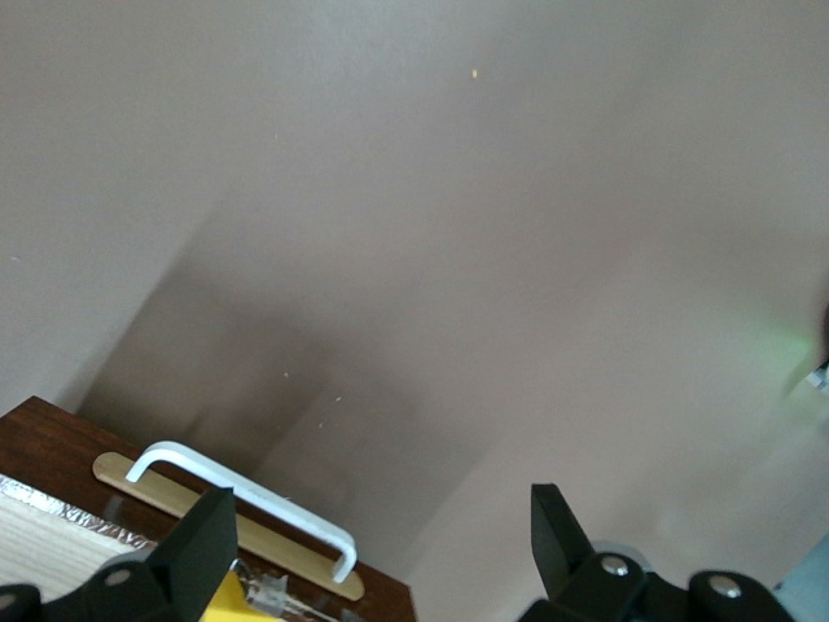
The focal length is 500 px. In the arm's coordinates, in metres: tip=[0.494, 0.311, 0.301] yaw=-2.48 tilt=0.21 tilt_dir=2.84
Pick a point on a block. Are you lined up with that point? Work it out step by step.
Block: pixel (229, 601)
Going straight down, the gripper lands at: (362, 286)
Offset right in the image ≈ -0.094 m
Offset up in the image ≈ -0.157 m
Image right, in the arm's axes = (cos(yaw), sin(yaw)) = (cos(-2.48), sin(-2.48)) = (-0.789, -0.614)
Image up, in the arm's axes = (-sin(yaw), cos(yaw)) = (0.614, -0.789)
Move = offset right × image right + offset up × image up = -0.094 × (-0.789, -0.614) + (-0.157) × (0.614, -0.789) = (-0.022, 0.182) m
Goal = tip + move = (0.494, 0.311) + (-0.022, 0.182) = (0.472, 0.493) m
Distance to move = √((-0.022)² + 0.182²) = 0.183 m
Lined up (within 0.02 m)? 0.183 ≥ 0.02, so no
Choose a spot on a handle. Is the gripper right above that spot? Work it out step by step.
Handle: pixel (248, 495)
Going straight down, the gripper lands at: (362, 286)
Offset right in the image ≈ -0.083 m
Offset up in the image ≈ -0.104 m
Image right, in the arm's axes = (cos(yaw), sin(yaw)) = (cos(-2.48), sin(-2.48)) = (-0.789, -0.614)
Image up, in the arm's axes = (-sin(yaw), cos(yaw)) = (0.614, -0.789)
Move = offset right × image right + offset up × image up = -0.083 × (-0.789, -0.614) + (-0.104) × (0.614, -0.789) = (0.002, 0.133) m
Goal = tip + move = (0.494, 0.311) + (0.002, 0.133) = (0.496, 0.444) m
Distance to move = √(0.002² + 0.133²) = 0.133 m
Lined up (within 0.02 m)? 0.133 ≥ 0.02, so no
